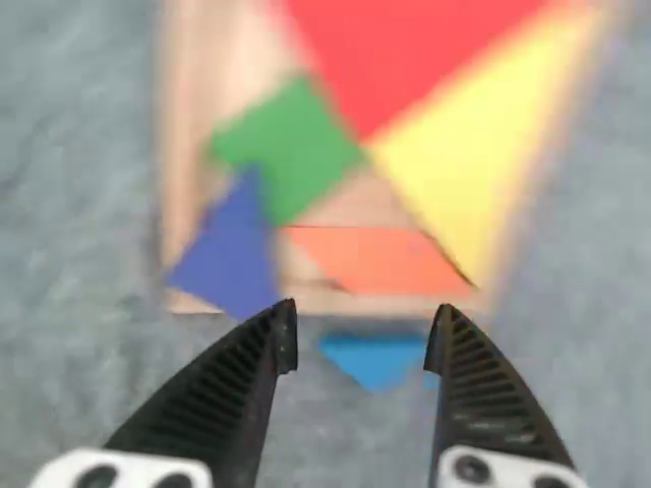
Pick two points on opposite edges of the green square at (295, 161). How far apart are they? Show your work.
Physical size ≈ 3.4 cm
Edges: (253, 108), (322, 195)
Size in the image = √((322 − 253)² + (195 − 108)²) = 111 px
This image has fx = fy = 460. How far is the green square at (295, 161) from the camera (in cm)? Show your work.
Distance = focal length × physical size / size in the image = 460 × 3.4 / 111 = 14.1 cm
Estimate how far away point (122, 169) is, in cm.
14.8
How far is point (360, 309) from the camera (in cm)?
17.8
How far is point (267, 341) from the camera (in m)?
0.109
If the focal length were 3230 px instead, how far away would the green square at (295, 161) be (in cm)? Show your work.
Distance = focal length × physical size / size in the image = 3230 × 3.4 / 111 = 98.9 cm
